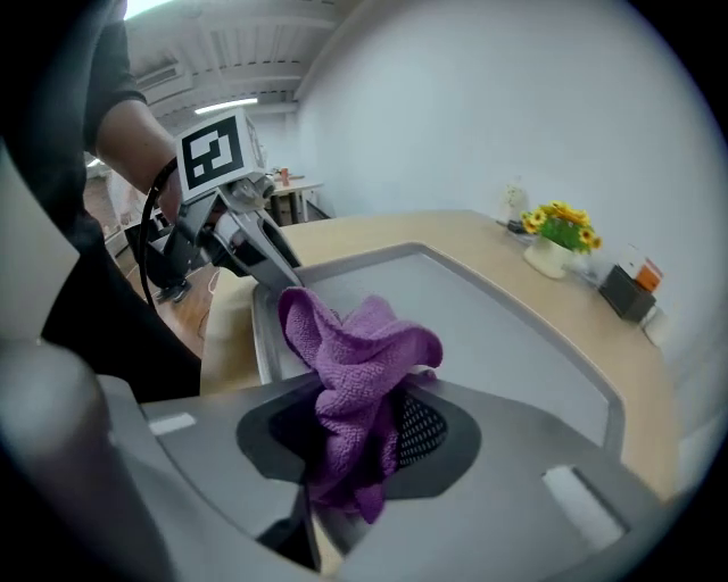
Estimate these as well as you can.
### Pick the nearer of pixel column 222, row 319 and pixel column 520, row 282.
Pixel column 222, row 319.

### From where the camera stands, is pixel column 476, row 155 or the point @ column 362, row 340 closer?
The point @ column 362, row 340.

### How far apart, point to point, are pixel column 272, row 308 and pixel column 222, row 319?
3.0 in.

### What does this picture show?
A gripper holds a crumpled purple cloth over a gray tray on a light wooden table, with another gripper-like device carrying a black-and-white marker nearby.

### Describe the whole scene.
A wide-angle view shows a light wooden table with a gray tray, and a purple cloth is bunched up in the gripper in front. A person in dark clothing stands on the left beside a device with a black-and-white marker on it. Yellow flowers in a pale pot and a small dark box sit toward the right, near a plain white wall.

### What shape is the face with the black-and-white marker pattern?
Roughly square

